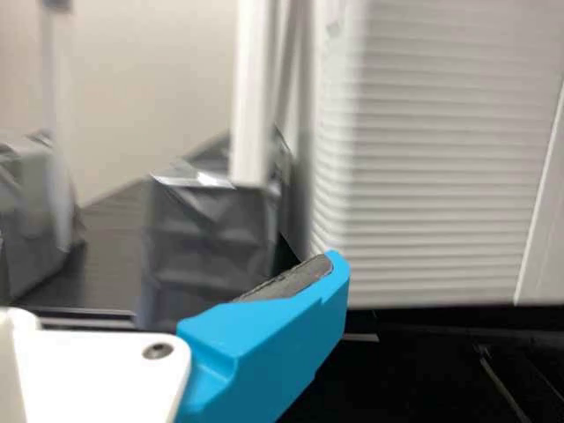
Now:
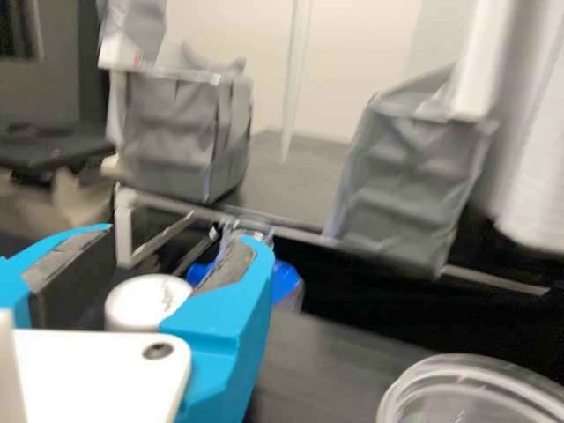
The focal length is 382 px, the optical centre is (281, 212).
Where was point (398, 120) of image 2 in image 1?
[183, 191]
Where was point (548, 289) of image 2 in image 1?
[379, 336]
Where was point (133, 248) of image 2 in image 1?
out of view
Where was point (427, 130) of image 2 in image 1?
[215, 200]
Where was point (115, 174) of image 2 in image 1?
out of view
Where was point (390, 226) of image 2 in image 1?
[204, 303]
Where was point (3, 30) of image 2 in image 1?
out of view
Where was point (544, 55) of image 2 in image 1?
[317, 112]
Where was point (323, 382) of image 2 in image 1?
out of view
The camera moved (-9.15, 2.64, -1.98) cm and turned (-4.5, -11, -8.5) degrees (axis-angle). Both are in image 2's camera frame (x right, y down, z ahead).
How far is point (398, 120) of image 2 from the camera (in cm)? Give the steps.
Same point in image 1: (183, 191)
Lens distortion: small
Corrected for the turn = (183, 191) rotated by (4.5, 11, 8.5) degrees = (264, 153)
Disparity in x = 264 - 398 = -134 px
Pixels from centre = 264 - 281 = -17 px
Depth = (focal length × move right - pixels from centre × move ahead) / disparity = (382 × (-9.15) - (-17) × (-1.98)) / (-134) = (-3495.3 - 33.66) / (-134) = -3528.96 / (-134) = 26.3 cm
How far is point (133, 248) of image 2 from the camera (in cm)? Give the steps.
Same point in image 1: out of view, so can't triangulate
Depth ≈ 42.0 cm
